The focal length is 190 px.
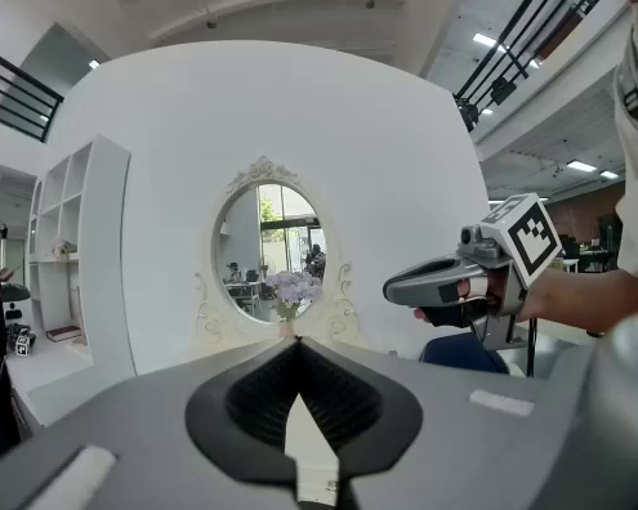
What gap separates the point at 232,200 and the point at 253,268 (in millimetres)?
299

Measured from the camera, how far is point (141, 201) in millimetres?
733

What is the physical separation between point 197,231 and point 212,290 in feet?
0.843

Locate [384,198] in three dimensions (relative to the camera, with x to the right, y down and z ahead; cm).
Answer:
(25.8, -21.5, 72.8)

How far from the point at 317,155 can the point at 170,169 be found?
0.706 m

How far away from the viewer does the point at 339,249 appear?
2.358ft

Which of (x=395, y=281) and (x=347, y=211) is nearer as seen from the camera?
(x=395, y=281)

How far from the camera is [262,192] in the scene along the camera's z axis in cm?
75.2

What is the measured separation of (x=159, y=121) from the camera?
735 millimetres

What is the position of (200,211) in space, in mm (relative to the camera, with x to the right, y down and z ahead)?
(-496, -181, 715)

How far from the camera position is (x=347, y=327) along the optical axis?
0.710m

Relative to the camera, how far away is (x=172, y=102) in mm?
737

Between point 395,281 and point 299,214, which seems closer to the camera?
point 395,281

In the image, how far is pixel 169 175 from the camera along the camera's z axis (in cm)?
72.6

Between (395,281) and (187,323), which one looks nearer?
(395,281)

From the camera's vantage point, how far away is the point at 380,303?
2.373ft

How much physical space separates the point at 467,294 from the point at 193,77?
148.5cm

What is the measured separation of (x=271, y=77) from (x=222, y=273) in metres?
0.972

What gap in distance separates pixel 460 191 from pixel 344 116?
599 millimetres

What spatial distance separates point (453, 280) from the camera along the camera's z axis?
6.84 inches

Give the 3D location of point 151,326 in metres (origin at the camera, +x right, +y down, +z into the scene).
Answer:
(-0.812, 0.368, 0.727)
